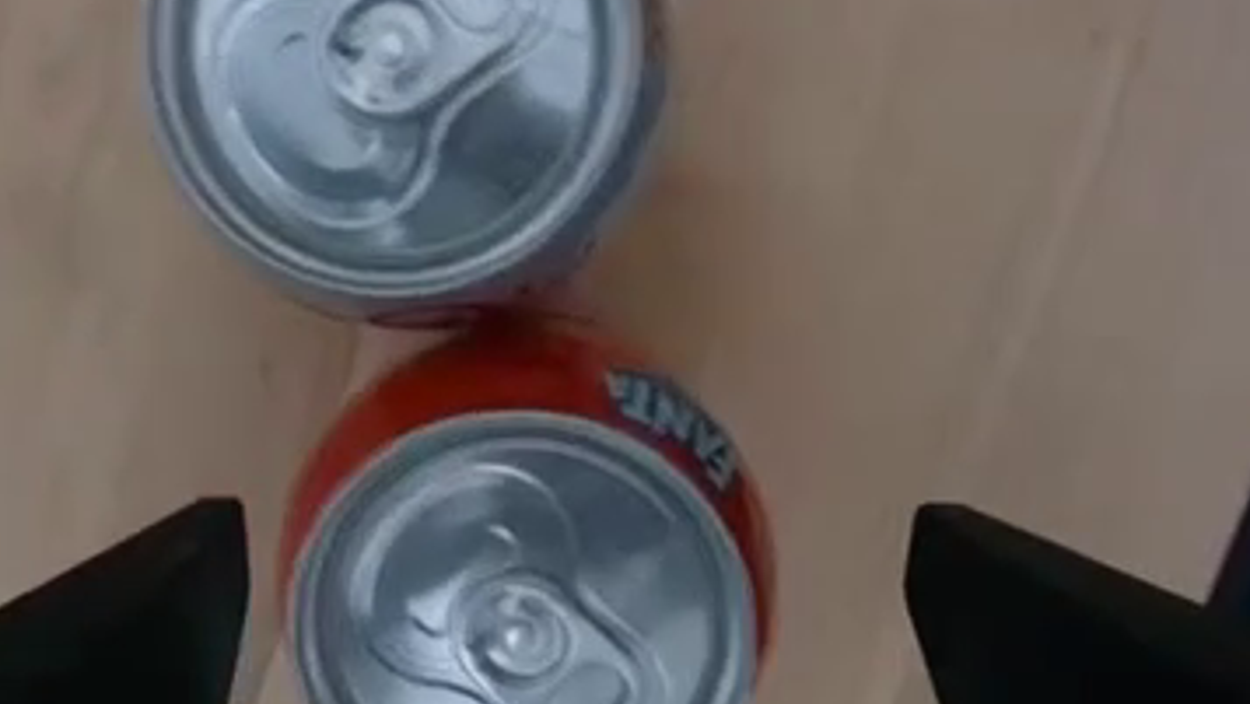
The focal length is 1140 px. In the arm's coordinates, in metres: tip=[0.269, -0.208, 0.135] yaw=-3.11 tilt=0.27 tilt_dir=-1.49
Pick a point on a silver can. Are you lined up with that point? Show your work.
Silver can: at (404, 54)
Going straight down, the gripper lands at: (575, 514)
Gap right in the picture ≈ -0.019 m
Gap up in the picture ≈ 0.052 m
Picture right, in the arm's axes = (cos(yaw), sin(yaw)) = (cos(-3.11), sin(-3.11)) = (-1.000, -0.032)
Picture up, in the arm's axes = (-sin(yaw), cos(yaw)) = (0.032, -1.000)
Move = gap right × picture right + gap up × picture up = -0.019 × (-1.000, -0.032) + 0.052 × (0.032, -1.000) = (0.021, -0.051) m
New position = tip + move = (0.269, -0.208) + (0.021, -0.051) = (0.290, -0.259) m
Length of the move = √(0.021² + (-0.051)²) = 0.055 m
Lined up (within 0.02 m)? 0.055 ≥ 0.02, so no
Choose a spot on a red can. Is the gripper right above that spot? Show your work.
Red can: at (530, 593)
Going straight down, the gripper lands at: (575, 514)
Gap right in the picture ≈ -0.005 m
Gap up in the picture ≈ -0.009 m
Picture right, in the arm's axes = (cos(yaw), sin(yaw)) = (cos(-3.11), sin(-3.11)) = (-1.000, -0.032)
Picture up, in the arm's axes = (-sin(yaw), cos(yaw)) = (0.032, -1.000)
Move = gap right × picture right + gap up × picture up = -0.005 × (-1.000, -0.032) + (-0.009) × (0.032, -1.000) = (0.005, 0.009) m
New position = tip + move = (0.269, -0.208) + (0.005, 0.009) = (0.274, -0.199) m
Length of the move = √(0.005² + 0.009²) = 0.010 m
Lined up (within 0.02 m)? 0.010 < 0.02, so yes
